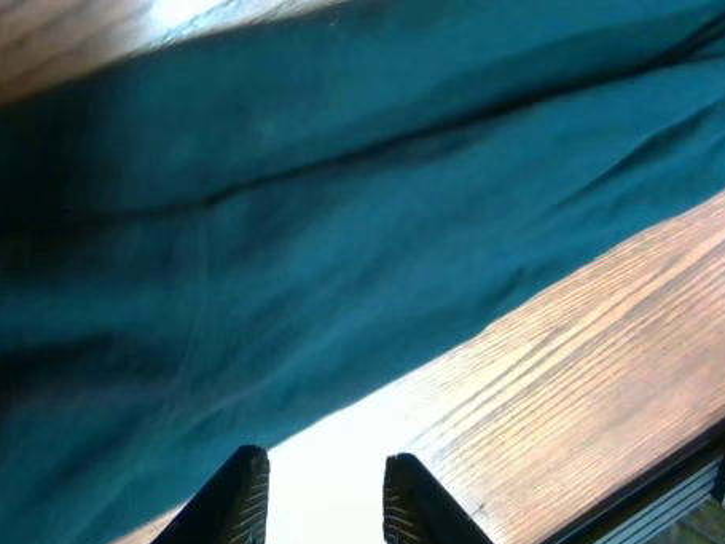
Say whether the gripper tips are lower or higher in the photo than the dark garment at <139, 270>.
In the photo, the gripper tips appear lower than the dark garment at <139, 270>.
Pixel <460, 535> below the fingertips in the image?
Yes.
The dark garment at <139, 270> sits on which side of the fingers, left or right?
For the dark garment at <139, 270>, it's left.
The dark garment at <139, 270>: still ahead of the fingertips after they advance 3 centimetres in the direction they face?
yes
